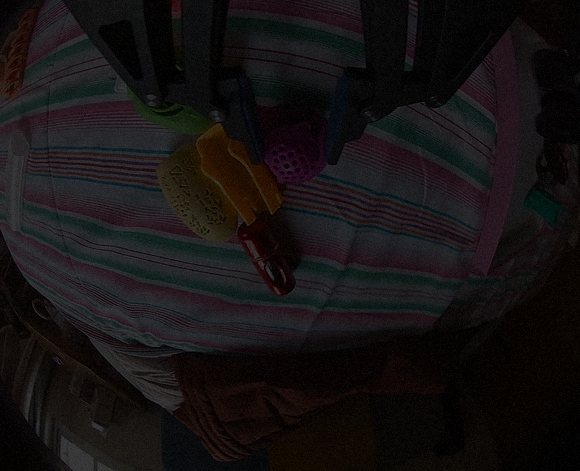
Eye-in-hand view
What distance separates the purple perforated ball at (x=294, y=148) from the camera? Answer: About 0.110 metres
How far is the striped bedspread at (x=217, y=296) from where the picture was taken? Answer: About 0.208 metres
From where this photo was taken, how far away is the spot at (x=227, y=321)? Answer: About 0.226 metres
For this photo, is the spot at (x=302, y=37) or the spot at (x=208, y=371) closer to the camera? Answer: The spot at (x=302, y=37)
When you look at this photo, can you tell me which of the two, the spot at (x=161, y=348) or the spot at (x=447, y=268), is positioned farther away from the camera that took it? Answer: The spot at (x=161, y=348)
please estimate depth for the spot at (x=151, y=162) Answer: About 0.143 metres
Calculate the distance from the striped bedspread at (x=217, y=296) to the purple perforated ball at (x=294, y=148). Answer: About 0.172 metres
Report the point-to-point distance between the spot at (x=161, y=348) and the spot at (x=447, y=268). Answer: About 0.429 metres
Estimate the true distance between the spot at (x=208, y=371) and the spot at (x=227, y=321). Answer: About 0.119 metres
